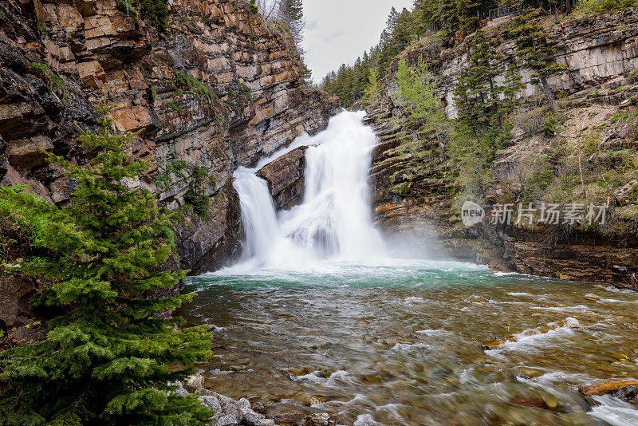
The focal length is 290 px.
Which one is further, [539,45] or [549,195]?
[539,45]

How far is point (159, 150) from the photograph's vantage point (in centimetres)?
1745

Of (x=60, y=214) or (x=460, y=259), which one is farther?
(x=460, y=259)

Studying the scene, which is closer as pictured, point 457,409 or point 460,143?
point 457,409

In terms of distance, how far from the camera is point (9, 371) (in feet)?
7.71

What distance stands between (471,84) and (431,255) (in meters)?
15.6

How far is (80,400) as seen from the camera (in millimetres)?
2623

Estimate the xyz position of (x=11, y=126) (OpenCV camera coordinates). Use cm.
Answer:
(-782, -220, 750)

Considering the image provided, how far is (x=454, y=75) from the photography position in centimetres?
3127

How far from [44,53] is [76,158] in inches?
166

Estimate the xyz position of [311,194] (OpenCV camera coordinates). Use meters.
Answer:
(-0.74, -1.83, 28.81)

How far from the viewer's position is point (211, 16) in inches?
989

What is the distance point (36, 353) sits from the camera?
263cm

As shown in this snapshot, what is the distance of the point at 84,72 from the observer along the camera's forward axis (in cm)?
1252

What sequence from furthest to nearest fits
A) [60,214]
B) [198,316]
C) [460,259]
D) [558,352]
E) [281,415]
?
[460,259] > [198,316] > [558,352] > [281,415] > [60,214]

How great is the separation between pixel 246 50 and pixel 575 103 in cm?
2811

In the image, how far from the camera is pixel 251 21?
96.3ft

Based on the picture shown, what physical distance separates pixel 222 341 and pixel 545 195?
16767 mm

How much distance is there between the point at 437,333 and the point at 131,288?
304 inches

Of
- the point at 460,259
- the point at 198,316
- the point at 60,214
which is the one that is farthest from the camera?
the point at 460,259

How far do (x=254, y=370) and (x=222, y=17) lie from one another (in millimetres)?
29572

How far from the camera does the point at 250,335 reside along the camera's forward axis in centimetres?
841

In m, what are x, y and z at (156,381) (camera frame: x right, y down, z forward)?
(-1.77, 1.84, 3.21)
